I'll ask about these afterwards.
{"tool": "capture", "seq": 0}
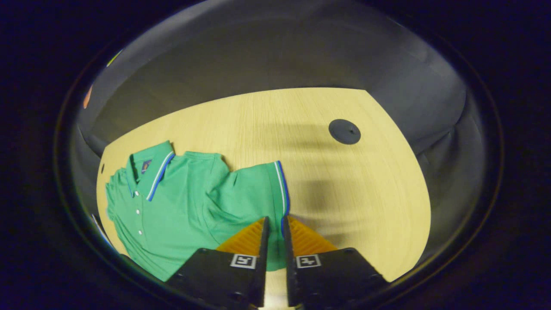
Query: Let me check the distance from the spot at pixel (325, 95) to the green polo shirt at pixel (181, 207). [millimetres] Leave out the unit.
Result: 329
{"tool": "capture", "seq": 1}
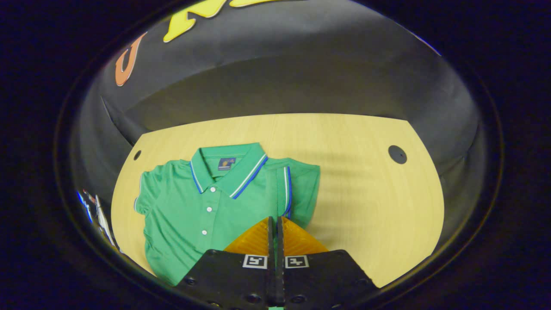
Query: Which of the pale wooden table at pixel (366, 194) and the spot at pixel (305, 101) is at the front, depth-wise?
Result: pale wooden table at pixel (366, 194)
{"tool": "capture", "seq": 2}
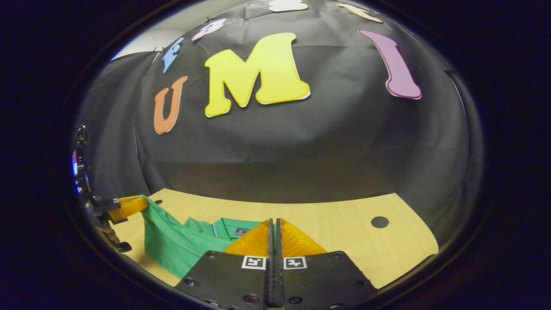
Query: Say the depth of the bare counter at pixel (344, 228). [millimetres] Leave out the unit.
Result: 281
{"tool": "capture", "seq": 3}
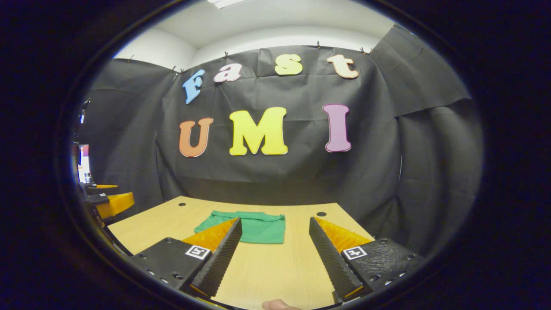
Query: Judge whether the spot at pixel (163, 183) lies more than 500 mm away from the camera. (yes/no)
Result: Yes
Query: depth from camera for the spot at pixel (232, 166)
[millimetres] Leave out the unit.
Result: 790
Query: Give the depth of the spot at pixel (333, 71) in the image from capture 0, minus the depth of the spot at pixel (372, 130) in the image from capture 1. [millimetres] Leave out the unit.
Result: -69
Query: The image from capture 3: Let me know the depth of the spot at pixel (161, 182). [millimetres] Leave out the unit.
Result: 816
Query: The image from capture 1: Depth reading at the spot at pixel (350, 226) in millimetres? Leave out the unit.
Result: 163
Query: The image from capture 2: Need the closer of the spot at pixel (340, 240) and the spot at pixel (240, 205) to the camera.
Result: spot at pixel (340, 240)
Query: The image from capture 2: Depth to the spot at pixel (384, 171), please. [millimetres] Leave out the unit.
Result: 331
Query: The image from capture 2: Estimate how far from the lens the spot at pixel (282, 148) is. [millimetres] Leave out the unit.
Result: 369
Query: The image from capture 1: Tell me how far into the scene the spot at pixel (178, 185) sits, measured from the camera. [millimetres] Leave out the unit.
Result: 227
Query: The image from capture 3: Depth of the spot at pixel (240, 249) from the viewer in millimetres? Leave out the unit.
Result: 383
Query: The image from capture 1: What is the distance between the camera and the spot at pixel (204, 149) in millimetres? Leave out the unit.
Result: 289
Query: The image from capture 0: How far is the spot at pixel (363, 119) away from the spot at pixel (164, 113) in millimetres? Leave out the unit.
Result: 448
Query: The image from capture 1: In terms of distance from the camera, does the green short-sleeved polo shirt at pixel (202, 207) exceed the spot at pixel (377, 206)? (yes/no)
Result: Yes
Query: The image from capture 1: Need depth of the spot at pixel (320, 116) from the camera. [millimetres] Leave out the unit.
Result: 320
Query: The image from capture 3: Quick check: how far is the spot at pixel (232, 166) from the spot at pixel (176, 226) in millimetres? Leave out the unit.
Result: 514
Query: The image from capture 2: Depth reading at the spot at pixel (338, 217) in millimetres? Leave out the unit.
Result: 333
